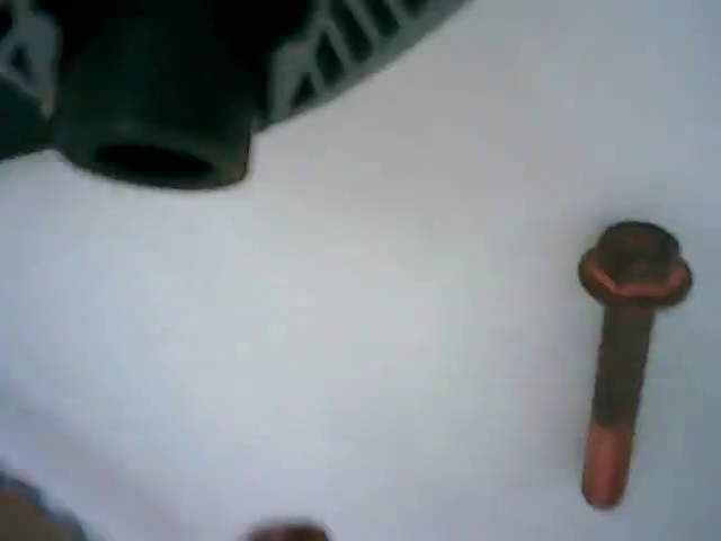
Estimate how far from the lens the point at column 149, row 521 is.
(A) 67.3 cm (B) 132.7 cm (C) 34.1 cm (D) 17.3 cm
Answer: (D)
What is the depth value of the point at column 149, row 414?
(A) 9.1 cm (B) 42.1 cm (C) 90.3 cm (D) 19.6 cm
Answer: (D)
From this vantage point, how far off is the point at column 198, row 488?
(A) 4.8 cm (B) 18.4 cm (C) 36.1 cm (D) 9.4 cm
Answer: (B)
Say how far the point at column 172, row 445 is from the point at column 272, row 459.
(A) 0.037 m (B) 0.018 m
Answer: (A)
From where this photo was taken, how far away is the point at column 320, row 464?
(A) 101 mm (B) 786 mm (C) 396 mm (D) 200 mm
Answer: (D)
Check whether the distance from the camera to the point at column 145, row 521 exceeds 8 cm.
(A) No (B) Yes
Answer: (B)
